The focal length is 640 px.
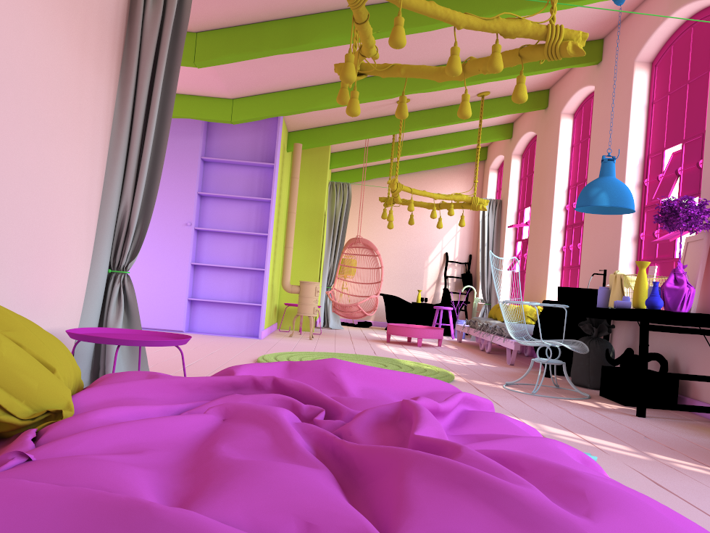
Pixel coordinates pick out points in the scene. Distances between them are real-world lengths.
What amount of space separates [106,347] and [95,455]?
8.81 ft

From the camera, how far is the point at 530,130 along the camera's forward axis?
1083 cm

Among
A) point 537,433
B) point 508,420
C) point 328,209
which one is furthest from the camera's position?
point 328,209

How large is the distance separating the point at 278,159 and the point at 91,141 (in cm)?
520

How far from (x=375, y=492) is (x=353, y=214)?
42.2 feet

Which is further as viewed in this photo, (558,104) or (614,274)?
(558,104)

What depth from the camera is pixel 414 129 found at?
391 inches

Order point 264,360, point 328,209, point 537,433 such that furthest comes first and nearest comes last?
1. point 328,209
2. point 264,360
3. point 537,433

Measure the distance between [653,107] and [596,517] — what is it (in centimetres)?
674

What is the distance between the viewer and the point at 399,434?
64.5 inches

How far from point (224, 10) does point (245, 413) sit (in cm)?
462

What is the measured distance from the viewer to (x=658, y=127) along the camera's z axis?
22.3 ft

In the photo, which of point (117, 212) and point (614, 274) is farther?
point (614, 274)

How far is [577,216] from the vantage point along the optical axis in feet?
29.3

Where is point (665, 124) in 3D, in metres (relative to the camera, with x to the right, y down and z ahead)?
(3.21, -1.47, 6.64)

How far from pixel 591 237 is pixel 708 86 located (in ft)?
7.59

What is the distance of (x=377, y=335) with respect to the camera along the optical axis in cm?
1127

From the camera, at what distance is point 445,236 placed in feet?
46.3

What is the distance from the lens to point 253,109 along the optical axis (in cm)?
781

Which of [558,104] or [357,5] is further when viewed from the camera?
[558,104]

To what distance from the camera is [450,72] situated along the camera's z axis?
3.83 meters

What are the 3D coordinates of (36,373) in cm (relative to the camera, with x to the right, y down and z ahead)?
(-84, 28, 171)

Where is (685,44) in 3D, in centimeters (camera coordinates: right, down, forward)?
(329, -220, 639)
